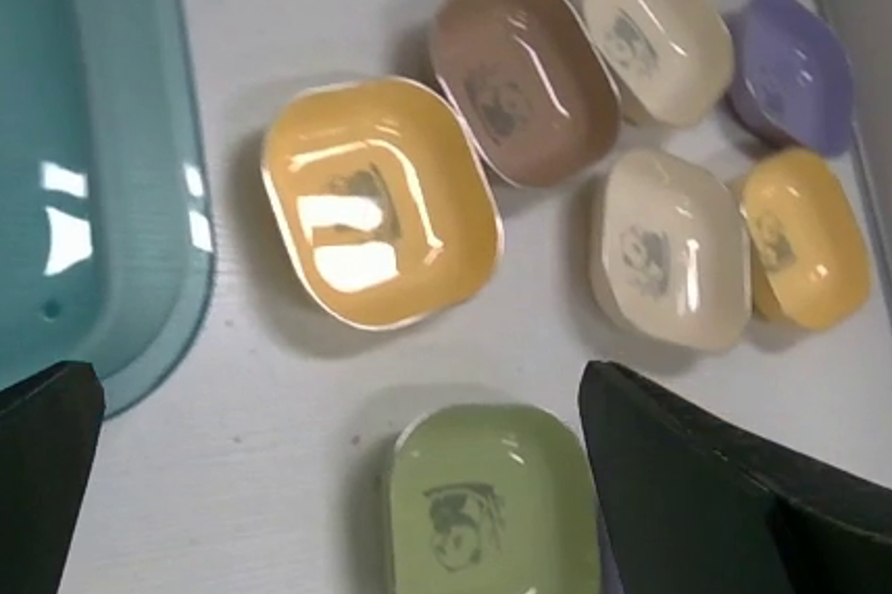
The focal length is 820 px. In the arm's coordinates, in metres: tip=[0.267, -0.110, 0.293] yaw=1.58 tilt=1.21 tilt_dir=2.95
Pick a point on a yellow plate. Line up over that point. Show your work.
Yellow plate: at (378, 190)
Going straight down, the gripper lands at: (83, 468)
Gap right in the picture ~ 0.162 m
Gap up in the picture ~ 0.172 m
Picture right, in the arm's axes = (cos(yaw), sin(yaw)) = (cos(1.58), sin(1.58)) = (-0.009, 1.000)
Picture up, in the arm's axes = (-sin(yaw), cos(yaw)) = (-1.000, -0.009)
Move = gap right * picture right + gap up * picture up = 0.162 * (-0.009, 1.000) + 0.172 * (-1.000, -0.009) = (-0.173, 0.160) m
New position = tip + move = (0.267, -0.110) + (-0.173, 0.160) = (0.094, 0.050) m
Distance to move = sqrt((-0.173)**2 + 0.160**2) = 0.236 m
Already lined up (within 0.02 m)? 0.236 >= 0.02, so no
